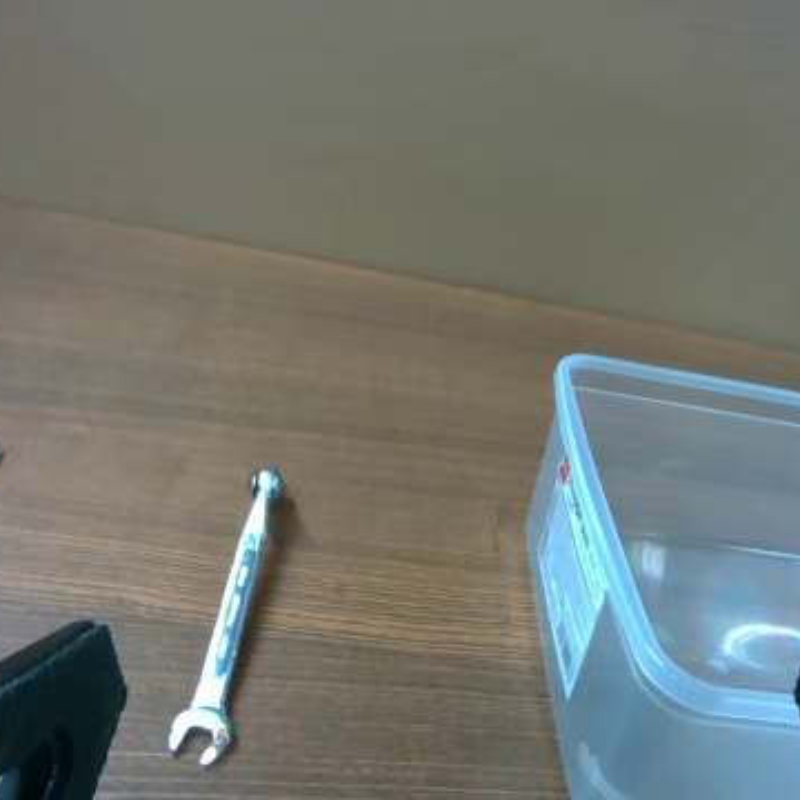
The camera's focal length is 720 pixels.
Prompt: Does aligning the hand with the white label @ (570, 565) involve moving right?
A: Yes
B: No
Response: A

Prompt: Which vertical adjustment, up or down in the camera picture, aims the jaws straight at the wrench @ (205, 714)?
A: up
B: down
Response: B

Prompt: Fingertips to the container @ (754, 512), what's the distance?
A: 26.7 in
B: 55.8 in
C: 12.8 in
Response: C

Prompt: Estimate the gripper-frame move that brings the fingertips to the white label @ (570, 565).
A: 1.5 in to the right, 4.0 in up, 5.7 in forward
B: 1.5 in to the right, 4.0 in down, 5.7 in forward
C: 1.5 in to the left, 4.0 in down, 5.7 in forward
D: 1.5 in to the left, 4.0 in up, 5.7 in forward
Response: B

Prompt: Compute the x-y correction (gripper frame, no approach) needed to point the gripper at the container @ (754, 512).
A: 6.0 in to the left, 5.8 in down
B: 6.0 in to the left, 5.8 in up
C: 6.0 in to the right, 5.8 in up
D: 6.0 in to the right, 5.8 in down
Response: D

